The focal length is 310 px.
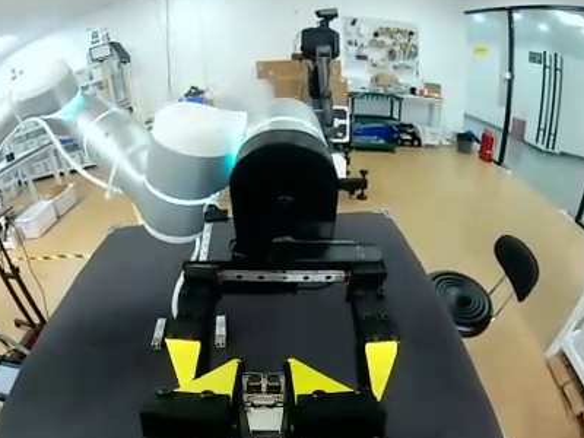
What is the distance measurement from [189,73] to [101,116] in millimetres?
3434

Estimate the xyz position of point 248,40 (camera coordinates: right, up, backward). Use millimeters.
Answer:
(-473, 2140, -3196)

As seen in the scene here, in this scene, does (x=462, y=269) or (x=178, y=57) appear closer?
(x=462, y=269)

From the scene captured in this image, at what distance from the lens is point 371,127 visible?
358.0cm

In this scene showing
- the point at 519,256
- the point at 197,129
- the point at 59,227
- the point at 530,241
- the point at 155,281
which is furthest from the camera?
the point at 59,227

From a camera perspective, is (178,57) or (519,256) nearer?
(519,256)

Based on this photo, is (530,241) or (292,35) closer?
(530,241)

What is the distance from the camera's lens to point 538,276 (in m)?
0.75

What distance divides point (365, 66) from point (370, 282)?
13.149ft

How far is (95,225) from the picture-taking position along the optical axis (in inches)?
92.25

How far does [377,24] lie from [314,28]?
1957 millimetres

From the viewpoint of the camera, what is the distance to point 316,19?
3165mm

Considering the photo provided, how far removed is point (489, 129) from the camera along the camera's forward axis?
140.41 inches

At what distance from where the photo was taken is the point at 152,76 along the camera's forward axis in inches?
127.75

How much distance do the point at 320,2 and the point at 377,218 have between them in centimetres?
355.6

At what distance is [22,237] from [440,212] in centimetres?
386.1

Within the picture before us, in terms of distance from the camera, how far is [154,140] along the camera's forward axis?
1.006 ft

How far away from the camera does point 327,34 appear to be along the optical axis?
194.5 centimetres

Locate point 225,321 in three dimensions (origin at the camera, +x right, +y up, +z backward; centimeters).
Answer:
(-9.7, -14.9, -42.5)

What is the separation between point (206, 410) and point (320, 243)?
15.3cm

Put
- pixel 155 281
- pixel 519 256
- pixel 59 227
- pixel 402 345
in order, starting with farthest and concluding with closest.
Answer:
pixel 59 227
pixel 519 256
pixel 155 281
pixel 402 345

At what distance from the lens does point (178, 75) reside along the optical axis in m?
3.28

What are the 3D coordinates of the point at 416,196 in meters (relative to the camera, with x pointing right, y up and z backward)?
(1.080, 0.213, -2.523)
